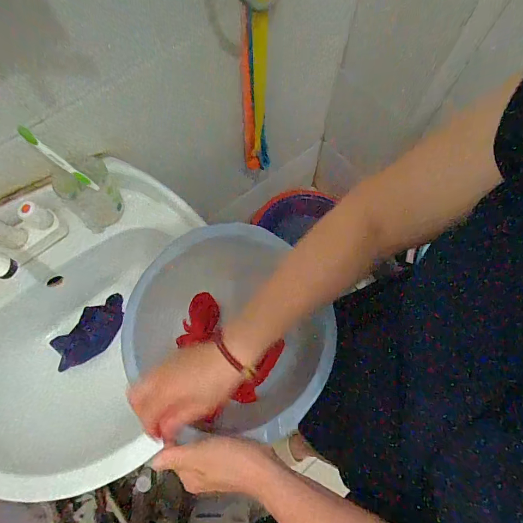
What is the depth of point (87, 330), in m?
0.694
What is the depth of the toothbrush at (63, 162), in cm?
54.2
